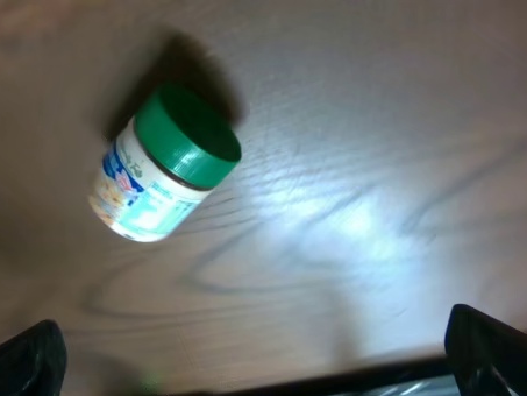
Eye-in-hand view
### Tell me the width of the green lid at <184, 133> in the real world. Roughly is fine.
Probably around 6 centimetres.

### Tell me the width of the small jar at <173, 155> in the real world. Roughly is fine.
Probably around 6 centimetres.

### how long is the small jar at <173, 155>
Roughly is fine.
I'd guess 10 centimetres.

